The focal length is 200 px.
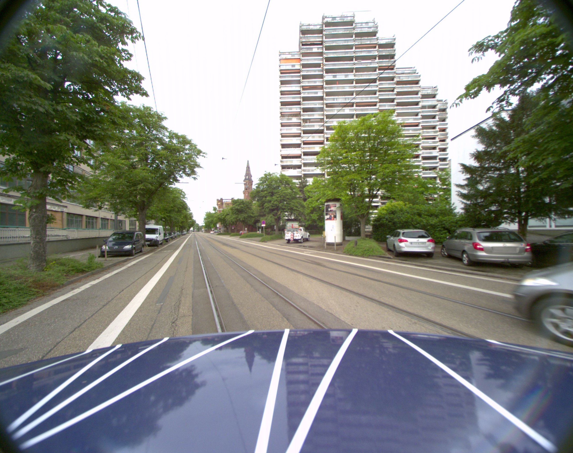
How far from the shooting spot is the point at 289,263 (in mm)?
9998

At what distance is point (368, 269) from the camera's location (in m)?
8.31

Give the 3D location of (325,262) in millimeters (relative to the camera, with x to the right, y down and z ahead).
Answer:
(1868, 1659, 9922)

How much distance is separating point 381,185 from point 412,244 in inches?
242

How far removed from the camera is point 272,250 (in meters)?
16.3

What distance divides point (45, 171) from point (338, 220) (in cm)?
1662

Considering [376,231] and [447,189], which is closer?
[376,231]

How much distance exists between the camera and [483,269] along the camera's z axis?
25.4ft

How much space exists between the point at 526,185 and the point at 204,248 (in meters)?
22.3

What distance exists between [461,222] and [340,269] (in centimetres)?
1160

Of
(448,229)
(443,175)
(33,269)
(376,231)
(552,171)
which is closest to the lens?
(33,269)

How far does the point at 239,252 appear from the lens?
1509 cm

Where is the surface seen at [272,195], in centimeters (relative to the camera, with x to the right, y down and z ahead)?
(-243, -522, 3163)

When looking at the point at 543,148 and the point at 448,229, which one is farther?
the point at 448,229

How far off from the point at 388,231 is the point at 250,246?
1314 cm

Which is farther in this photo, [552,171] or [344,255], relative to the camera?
[344,255]

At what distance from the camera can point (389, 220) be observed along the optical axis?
18757mm

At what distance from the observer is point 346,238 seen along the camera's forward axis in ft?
78.4

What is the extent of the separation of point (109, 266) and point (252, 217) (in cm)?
4683

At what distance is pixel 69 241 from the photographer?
1513cm

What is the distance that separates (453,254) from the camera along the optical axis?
29.9ft

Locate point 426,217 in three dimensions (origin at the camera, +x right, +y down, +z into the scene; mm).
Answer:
(10925, -892, 15863)

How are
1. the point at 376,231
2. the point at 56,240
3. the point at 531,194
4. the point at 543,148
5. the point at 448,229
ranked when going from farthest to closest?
the point at 56,240 > the point at 376,231 > the point at 448,229 > the point at 531,194 > the point at 543,148
